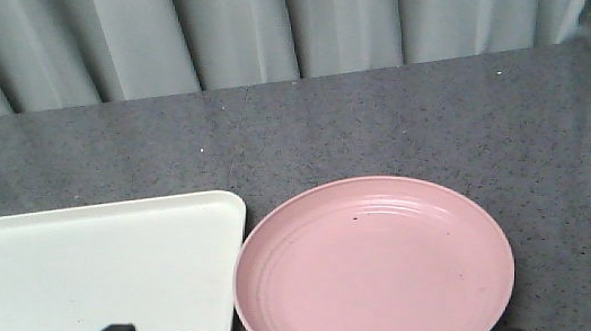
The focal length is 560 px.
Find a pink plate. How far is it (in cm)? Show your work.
Position in the image: (372, 278)
Opposite edges: (235, 280), (512, 280)
Size in the image = 512 - 235 = 277 px
Actual size ~ 19.4 cm
Distance from the camera = focal length * actual size / size in the image = 560 * 19.4 / 277 = 39.2 cm
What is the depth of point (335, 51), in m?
0.700
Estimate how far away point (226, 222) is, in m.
0.494
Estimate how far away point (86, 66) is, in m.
0.709
